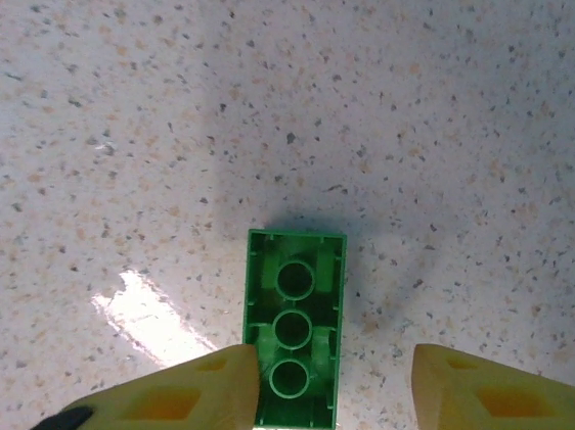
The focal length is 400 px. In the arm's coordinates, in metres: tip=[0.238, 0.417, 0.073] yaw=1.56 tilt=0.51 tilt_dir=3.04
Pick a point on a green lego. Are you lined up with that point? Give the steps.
Green lego: pixel (297, 269)
Where the gripper would land: (329, 327)
Error right in the image ≈ -0.011 m
Error up in the image ≈ 0.019 m
Image right, in the arm's axes = (cos(yaw), sin(yaw)) = (cos(1.56), sin(1.56)) = (0.011, 1.000)
Image up, in the arm's axes = (-sin(yaw), cos(yaw)) = (-1.000, 0.011)
Move = error right × image right + error up × image up = -0.011 × (0.011, 1.000) + 0.019 × (-1.000, 0.011) = (-0.019, -0.011) m
Goal = tip + move = (0.238, 0.417) + (-0.019, -0.011) = (0.219, 0.406) m
Distance to move = √((-0.019)² + (-0.011)²) = 0.022 m
Lined up (within 0.02 m)? 0.022 ≥ 0.02, so no
